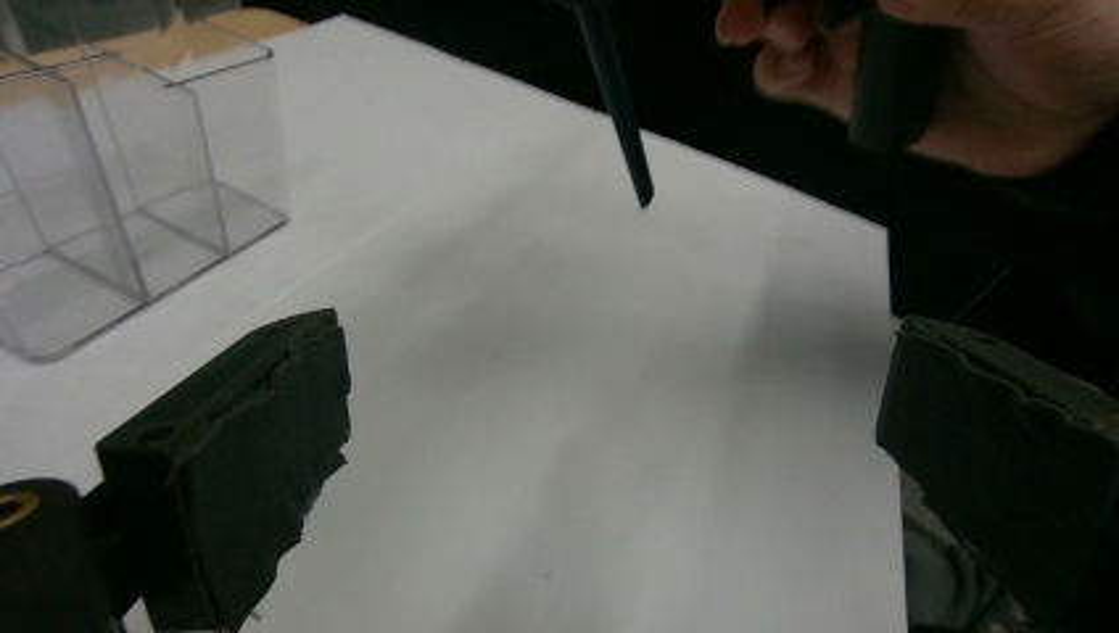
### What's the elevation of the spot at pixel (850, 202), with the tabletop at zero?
0.000 m

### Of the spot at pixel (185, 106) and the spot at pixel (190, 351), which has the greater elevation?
the spot at pixel (185, 106)

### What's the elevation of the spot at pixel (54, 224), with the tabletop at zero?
0.052 m

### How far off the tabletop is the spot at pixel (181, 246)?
0.019 m

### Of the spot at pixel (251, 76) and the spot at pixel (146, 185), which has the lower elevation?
the spot at pixel (146, 185)

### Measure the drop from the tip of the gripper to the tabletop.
0.115 m

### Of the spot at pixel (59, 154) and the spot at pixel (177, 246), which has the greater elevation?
the spot at pixel (59, 154)

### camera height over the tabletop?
0.195 m

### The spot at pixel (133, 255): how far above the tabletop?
0.027 m

